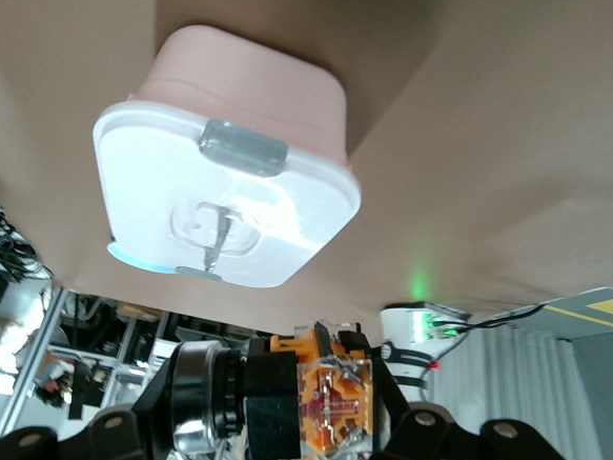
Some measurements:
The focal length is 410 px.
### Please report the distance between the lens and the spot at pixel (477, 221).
65 centimetres

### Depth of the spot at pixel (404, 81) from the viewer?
42 centimetres

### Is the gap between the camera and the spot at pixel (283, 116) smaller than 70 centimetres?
yes

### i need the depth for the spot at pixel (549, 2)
33 centimetres

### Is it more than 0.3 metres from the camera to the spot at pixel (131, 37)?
yes

